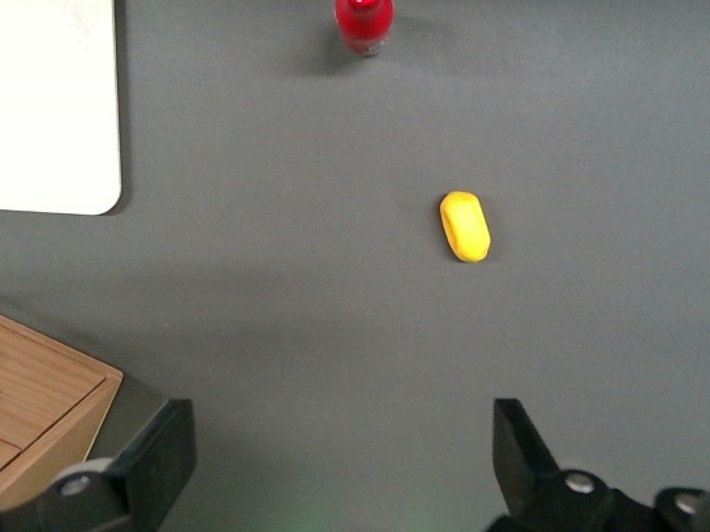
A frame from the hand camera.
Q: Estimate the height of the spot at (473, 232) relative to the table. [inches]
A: 1.8
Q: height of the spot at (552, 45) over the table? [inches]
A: 0.0
